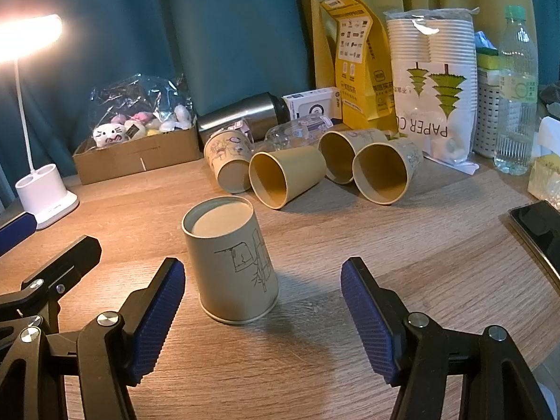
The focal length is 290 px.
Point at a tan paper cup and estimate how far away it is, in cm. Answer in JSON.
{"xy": [229, 261], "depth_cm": 19.6}
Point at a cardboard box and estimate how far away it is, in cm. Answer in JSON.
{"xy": [137, 154], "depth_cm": 52.2}
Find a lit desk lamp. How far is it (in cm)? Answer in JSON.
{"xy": [47, 201], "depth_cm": 41.8}
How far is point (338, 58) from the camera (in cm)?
54.6
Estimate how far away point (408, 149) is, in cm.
31.1
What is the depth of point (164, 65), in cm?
57.3
